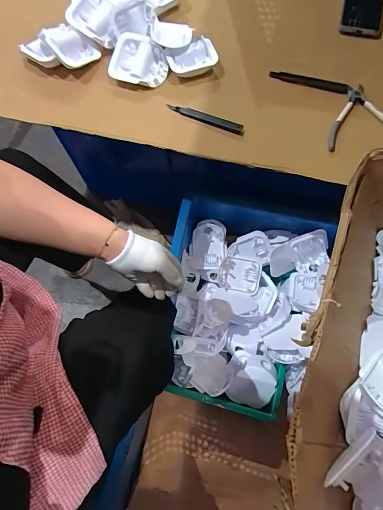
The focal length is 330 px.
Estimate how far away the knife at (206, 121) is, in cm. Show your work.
Edges: (167, 105), (244, 131)
Actual size across the view: about 14.7 cm
Apparent size = sqrt((244 - 167)^2 + (131 - 105)^2) = 81 px
Distance from the camera = focal length * actual size / apparent size = 330 * 14.7 / 81 = 59.9 cm
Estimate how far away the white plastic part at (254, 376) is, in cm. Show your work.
Edges: (257, 354), (245, 405)
Actual size across the view: about 11.5 cm
Apparent size = sqrt((257 - 245)^2 + (405 - 354)^2) = 52 px
Distance from the camera = focal length * actual size / apparent size = 330 * 11.5 / 52 = 73.0 cm
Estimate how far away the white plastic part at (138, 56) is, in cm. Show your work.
Edges: (111, 55), (168, 70)
Actual size across the view: about 11.1 cm
Apparent size = sqrt((168 - 111)^2 + (70 - 55)^2) = 59 px
Distance from the camera = focal length * actual size / apparent size = 330 * 11.1 / 59 = 62.1 cm
